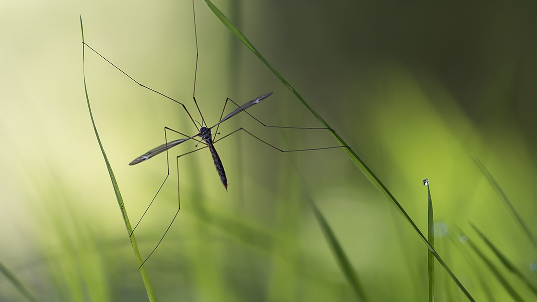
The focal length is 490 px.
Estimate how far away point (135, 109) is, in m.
0.13
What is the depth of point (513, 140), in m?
0.12
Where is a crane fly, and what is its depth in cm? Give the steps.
Location: (201, 134)
Edges: (130, 233), (271, 92)
Size in pixels = sqrt((271 - 130)**2 + (233 - 92)**2) = 199 px
Real size ~ 4.4 cm
Distance from the camera = focal length * real size / size in pixels = 490 * 4.4 / 199 = 10.8 cm
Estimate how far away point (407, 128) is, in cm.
11.5
